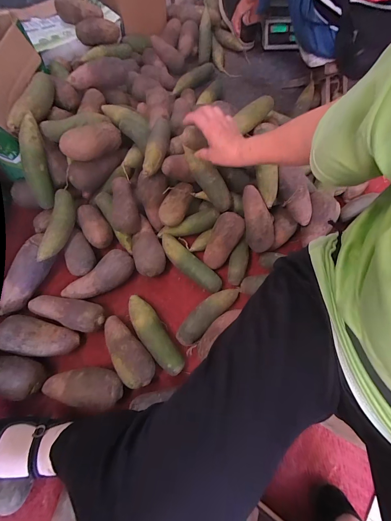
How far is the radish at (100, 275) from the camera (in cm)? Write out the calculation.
Edges: (68, 298), (125, 251)
Real span ≈ 18.3 cm
Span in pixels = √((125 - 68)² + (298 - 251)²) = 74 px
Focal length ≈ 260 px
Distance from the camera = focal length · real span / span in pixels = 260 · 18.3 / 74 = 64.3 cm
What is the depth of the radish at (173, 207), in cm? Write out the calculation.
Edges: (186, 183), (165, 226)
Real span ≈ 12.7 cm
Span in pixels = √((186 - 165)² + (226 - 183)²) = 48 px
Distance from the camera = focal length · real span / span in pixels = 260 · 12.7 / 48 = 68.8 cm
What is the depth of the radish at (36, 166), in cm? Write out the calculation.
Edges: (26, 113), (46, 209)
Real span ≈ 24.5 cm
Span in pixels = √((46 - 26)² + (209 - 113)²) = 98 px
Distance from the camera = focal length · real span / span in pixels = 260 · 24.5 / 98 = 65.0 cm
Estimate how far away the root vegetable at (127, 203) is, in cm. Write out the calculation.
Edges: (123, 177), (123, 234)
Real span ≈ 14.8 cm
Span in pixels = 234 - 177 = 57 px
Distance from the camera = focal length · real span / span in pixels = 260 · 14.8 / 57 = 67.5 cm
